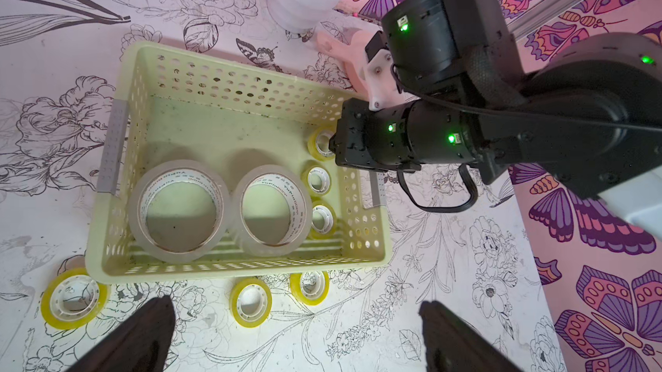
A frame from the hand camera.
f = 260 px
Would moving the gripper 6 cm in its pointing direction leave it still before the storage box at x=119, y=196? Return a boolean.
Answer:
true
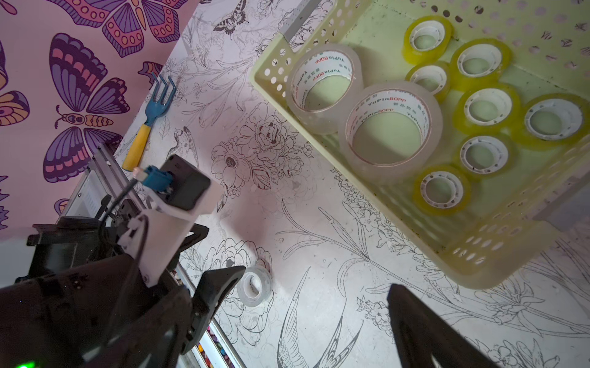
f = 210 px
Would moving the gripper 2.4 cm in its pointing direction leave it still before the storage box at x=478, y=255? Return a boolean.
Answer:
true
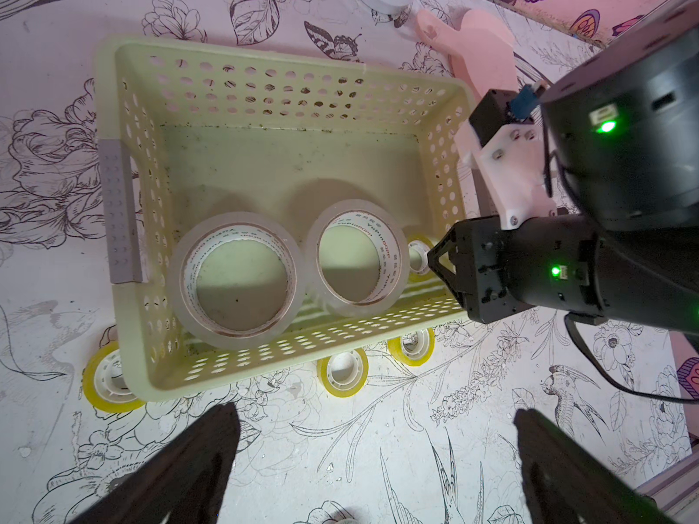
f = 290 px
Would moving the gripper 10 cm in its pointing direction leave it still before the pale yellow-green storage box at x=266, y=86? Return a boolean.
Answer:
true
